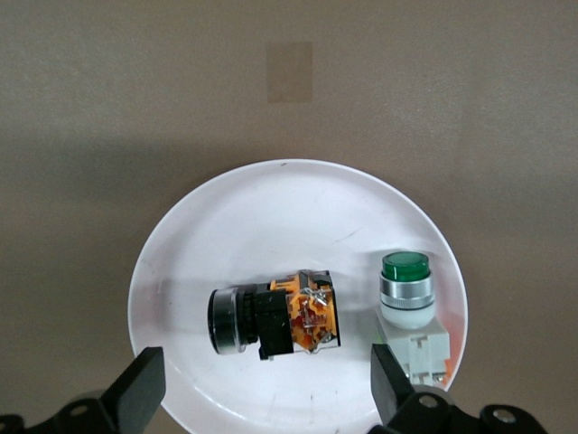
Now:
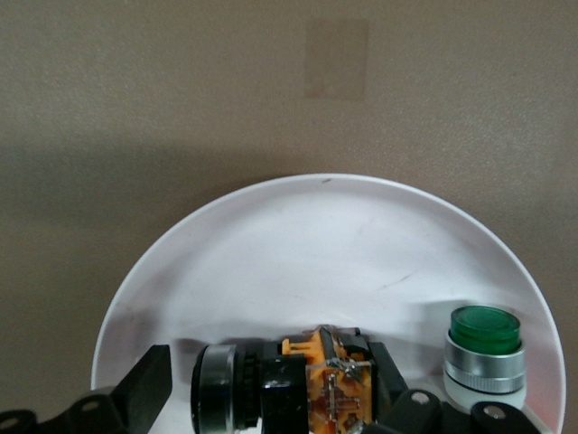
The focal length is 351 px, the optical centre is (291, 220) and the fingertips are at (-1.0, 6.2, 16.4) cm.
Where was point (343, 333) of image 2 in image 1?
[316, 274]
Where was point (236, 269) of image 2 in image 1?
[227, 233]
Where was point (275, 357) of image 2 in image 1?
[265, 291]
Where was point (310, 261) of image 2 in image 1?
[281, 225]
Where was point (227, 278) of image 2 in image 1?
[221, 240]
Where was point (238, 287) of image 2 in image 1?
[230, 246]
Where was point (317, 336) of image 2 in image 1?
[297, 278]
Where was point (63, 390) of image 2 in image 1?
[106, 327]
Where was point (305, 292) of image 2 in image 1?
[279, 248]
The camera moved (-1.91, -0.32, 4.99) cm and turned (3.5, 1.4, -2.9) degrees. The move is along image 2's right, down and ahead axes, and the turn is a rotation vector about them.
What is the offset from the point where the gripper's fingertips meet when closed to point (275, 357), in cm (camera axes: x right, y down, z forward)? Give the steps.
Match in image 1: (265, 291)
Lens distortion: small
Without the rotation = (265, 291) rotated by (-3.5, -1.4, 2.9) degrees = (252, 312)
Shift in y = 312 - 357 = -45 px
Pixels from centre = 312 - 220 = 92 px
Depth = (focal length × move down - pixels from centre × move ahead) / shift = (351 × (-0.32) - 92 × 4.99) / (-45) = (-112.32 - 459.08) / (-45) = -571.4 / (-45) = 12.7 cm
Right of the camera = (x - centre x) × depth / focal length = (275 - 291) × 12.7 / 351 = -0.6 cm
Down from the camera = (y - centre y) × depth / focal length = (357 - 220) × 12.7 / 351 = 5.0 cm
From the fingertips = (right, down, depth) - fingertips = (-0.6, 5.0, 12.7) - (-1.0, 6.2, 16.4) = (0.4, -1.2, -3.7) cm
Would closing now pinch that exact spot? maybe
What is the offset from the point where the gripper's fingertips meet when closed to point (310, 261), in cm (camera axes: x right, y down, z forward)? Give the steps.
Match in image 1: (281, 225)
Lens distortion: small
Without the rotation = (281, 225) rotated by (-3.5, -1.4, 2.9) degrees = (272, 246)
Shift in x = 272 - 310 = -38 px
Pixels from centre = 272 - 291 = -19 px
Depth = (focal length × move right - pixels from centre × move ahead) / shift = (351 × (-1.91) - (-19) × 4.99) / (-38) = (-670.41 - (-94.81)) / (-38) = -575.6 / (-38) = 15.1 cm
Right of the camera = (x - centre x) × depth / focal length = (310 - 291) × 15.1 / 351 = 0.8 cm
Down from the camera = (y - centre y) × depth / focal length = (261 - 220) × 15.1 / 351 = 1.8 cm
From the fingertips = (right, down, depth) - fingertips = (0.8, 1.8, 15.1) - (-1.0, 6.2, 16.4) = (1.8, -4.4, -1.3) cm
Would closing now pinch that exact spot? no
